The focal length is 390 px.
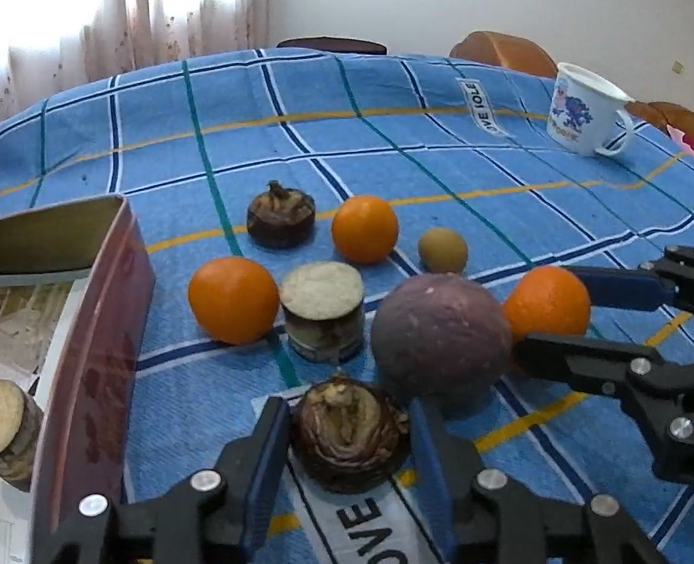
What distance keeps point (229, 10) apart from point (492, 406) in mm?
2187

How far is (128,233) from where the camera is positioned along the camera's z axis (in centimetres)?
14.8

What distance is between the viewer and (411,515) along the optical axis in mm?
108

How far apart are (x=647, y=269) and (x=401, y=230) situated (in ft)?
0.45

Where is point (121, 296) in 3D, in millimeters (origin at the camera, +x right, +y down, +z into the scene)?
(-91, 4, 137)

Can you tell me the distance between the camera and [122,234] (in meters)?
0.14

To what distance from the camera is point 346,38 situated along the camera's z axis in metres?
2.11

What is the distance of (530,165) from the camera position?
32.5cm

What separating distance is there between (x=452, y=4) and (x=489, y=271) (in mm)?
2454

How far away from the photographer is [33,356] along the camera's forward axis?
0.14m

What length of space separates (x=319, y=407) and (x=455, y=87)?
40.5 centimetres

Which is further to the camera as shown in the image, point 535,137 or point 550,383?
point 535,137

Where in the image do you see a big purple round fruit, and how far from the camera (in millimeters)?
(440, 335), 115 millimeters

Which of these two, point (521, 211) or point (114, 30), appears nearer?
point (521, 211)

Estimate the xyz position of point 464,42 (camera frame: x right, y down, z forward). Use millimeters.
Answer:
(552, -1153, 1518)

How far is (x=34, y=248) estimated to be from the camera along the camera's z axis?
0.16 m

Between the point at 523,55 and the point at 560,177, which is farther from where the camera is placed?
the point at 523,55

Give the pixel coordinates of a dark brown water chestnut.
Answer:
(351, 434)

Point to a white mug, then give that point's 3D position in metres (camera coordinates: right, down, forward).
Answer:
[586, 109], at (0.277, -0.207, 0.352)

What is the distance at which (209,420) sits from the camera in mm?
130

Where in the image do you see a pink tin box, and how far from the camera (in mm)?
(112, 321), 126 mm
